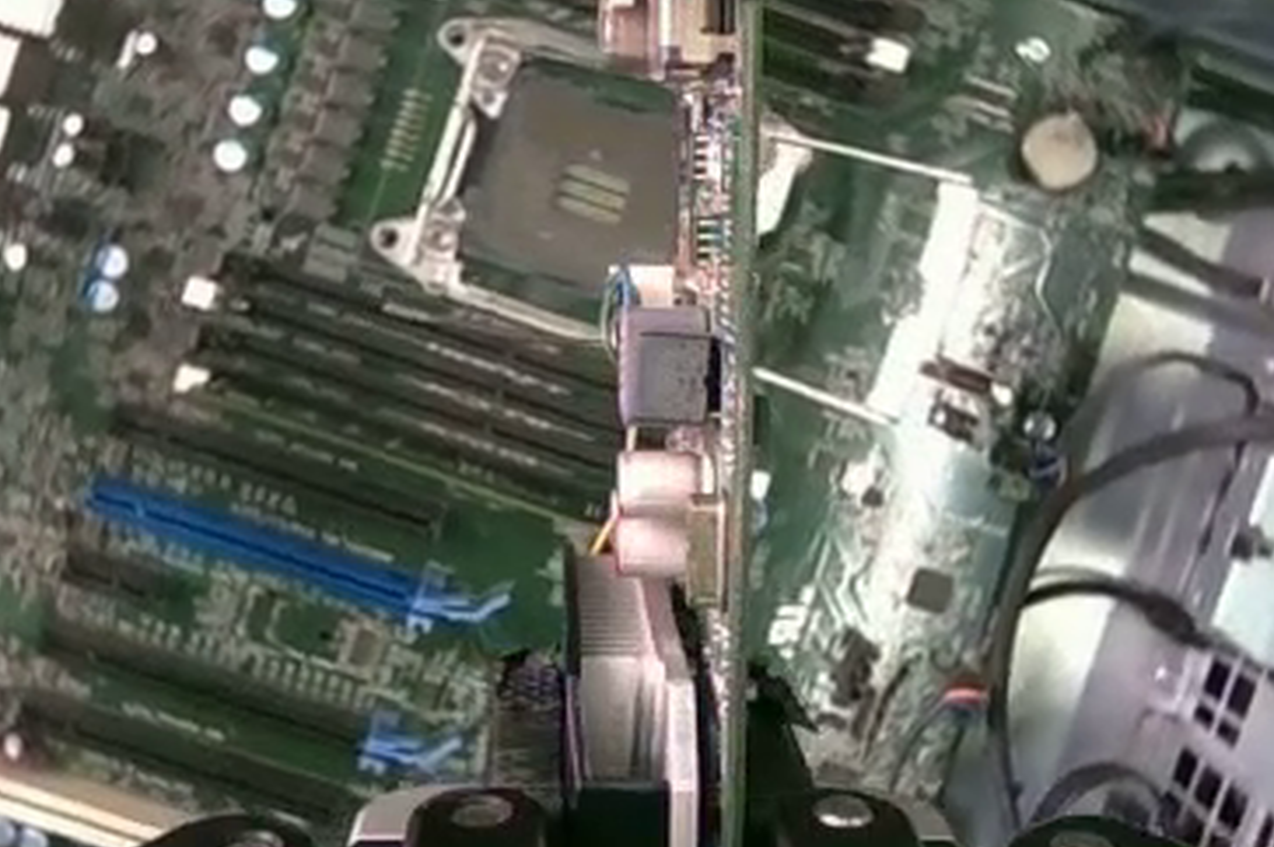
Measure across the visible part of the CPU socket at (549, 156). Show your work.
Physical span ~ 7.4 cm
Opposite edges: (498, 312), (587, 43)
Span in pixels = sqrt((587 - 498)**2 + (312 - 43)**2) = 283 px
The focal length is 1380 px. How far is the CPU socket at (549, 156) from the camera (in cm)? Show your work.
Depth = focal length * physical span / span in pixels = 1380 * 7.4 / 283 = 36.1 cm
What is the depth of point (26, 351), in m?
0.36
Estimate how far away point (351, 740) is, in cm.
36.5
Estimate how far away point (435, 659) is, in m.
0.37
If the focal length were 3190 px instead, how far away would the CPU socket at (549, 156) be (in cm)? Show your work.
Depth = focal length * physical span / span in pixels = 3190 * 7.4 / 283 = 83.4 cm
